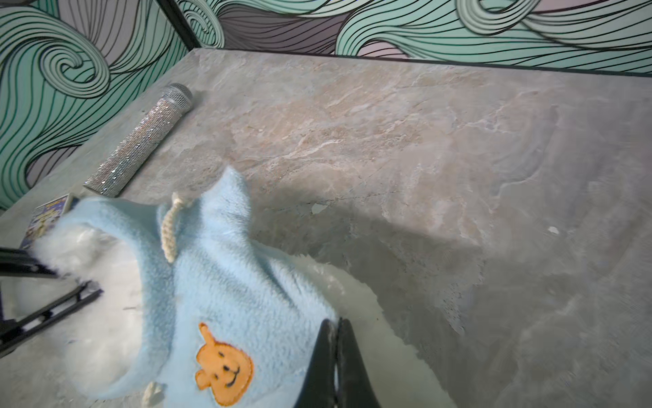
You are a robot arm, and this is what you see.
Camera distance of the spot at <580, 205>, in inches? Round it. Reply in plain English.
Looking through the camera, the spot at <580, 205> is about 9 in away.
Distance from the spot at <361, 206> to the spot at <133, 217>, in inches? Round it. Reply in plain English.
A straight line from the spot at <133, 217> to the spot at <361, 206> would be 8 in long.
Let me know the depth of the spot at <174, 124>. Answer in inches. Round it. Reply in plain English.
In this image, the depth of the spot at <174, 124> is roughly 17 in.
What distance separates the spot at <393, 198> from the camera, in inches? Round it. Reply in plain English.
From where the picture was taken, the spot at <393, 198> is about 11 in away.
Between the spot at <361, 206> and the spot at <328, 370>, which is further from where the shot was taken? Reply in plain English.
Of the spot at <328, 370> and the spot at <361, 206>, the one sitting further away is the spot at <361, 206>.
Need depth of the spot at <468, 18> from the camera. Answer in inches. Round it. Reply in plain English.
Judging by eye, the spot at <468, 18> is 15 in from the camera.
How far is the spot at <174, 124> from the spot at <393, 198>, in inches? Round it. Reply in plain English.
The spot at <393, 198> lies at a distance from the spot at <174, 124> of about 17 in.
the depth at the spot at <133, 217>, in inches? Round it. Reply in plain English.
The range from the camera to the spot at <133, 217> is 6 in.
